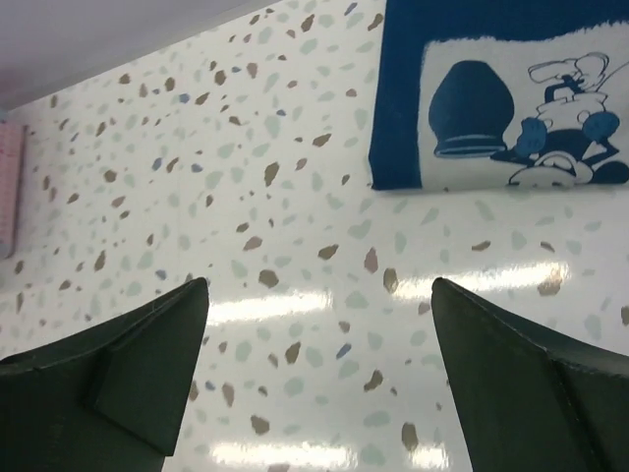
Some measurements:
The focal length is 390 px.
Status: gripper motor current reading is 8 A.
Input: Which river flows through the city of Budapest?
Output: The Danube flows through Budapest.
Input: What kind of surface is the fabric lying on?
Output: It is lying on a shiny, whitish surface with brown and grey terrazzo-style speckles.
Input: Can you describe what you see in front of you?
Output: I see a pale, speckled surface with a navy blue piece of fabric lying flat at the upper right, which has a white panel printed with a blue pot shape and a line drawing. Two dark gripper fingers reach in from the bottom, and part of a pink object shows at the left edge. Bright light is reflected in streaks across the surface.
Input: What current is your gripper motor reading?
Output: The gripper motor current is reading 8 A.
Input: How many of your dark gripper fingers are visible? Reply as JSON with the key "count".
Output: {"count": 2}
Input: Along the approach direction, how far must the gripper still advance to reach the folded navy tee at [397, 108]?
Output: around 19.2 cm
